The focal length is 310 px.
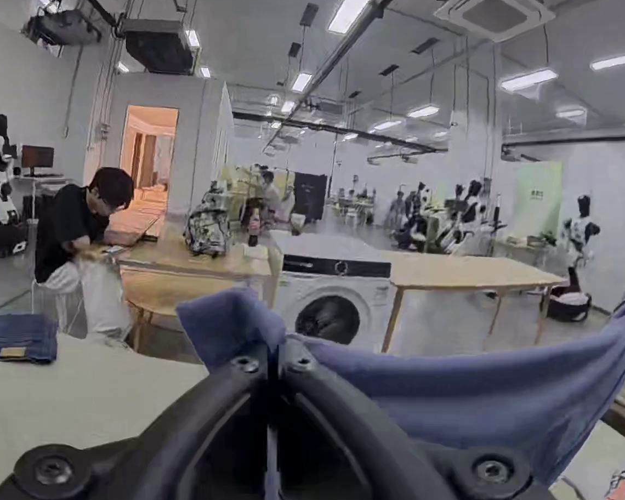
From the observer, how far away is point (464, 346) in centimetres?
271.0

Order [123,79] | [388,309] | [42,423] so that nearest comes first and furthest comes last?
1. [42,423]
2. [388,309]
3. [123,79]

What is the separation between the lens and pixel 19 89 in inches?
116.39

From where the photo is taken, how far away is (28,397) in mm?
504

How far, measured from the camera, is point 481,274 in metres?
2.04

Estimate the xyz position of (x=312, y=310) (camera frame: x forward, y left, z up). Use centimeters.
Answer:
(159.6, -0.5, -30.9)

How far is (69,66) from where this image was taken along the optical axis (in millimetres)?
3971

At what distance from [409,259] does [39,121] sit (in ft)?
19.68

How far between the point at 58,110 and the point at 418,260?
6.35m

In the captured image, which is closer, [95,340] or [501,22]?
[95,340]

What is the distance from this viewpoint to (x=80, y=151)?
14.719 ft

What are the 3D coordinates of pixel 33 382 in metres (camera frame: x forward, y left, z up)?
(0.555, 0.707, -0.392)

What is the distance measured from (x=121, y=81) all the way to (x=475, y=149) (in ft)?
25.74

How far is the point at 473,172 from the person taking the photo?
6290mm

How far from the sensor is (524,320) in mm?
3300

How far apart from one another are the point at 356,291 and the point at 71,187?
1.57 m

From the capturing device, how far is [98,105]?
14.905 feet

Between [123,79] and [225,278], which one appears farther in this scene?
[123,79]

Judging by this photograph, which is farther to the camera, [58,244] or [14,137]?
[14,137]

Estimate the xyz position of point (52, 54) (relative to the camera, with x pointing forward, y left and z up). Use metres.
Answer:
(3.491, 4.655, 3.452)

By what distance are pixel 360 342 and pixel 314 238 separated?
0.68 meters

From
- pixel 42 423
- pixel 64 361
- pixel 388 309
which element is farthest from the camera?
pixel 388 309

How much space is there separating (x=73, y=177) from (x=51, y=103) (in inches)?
59.22
